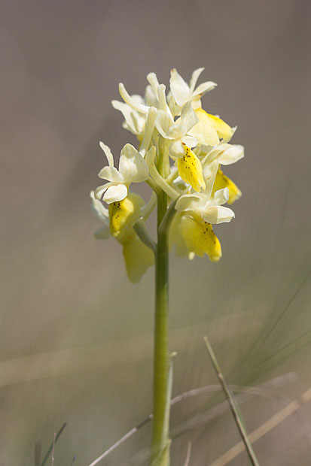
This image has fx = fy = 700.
The yellow flower lip at (190, 169) lies at roughly nineteen centimetres from the camera.
Along the camera's viewing axis, the orchid plant at (175, 200) is twenty centimetres out.
The distance between the camera and the white flower at (122, 174) comes out to twenty centimetres.
The camera sees the spot at pixel (257, 356) at a depth of nineteen centimetres.
The camera sees the spot at pixel (116, 216) at a depth of twenty centimetres.
The spot at pixel (194, 136) appears at a camera distance of twenty centimetres.
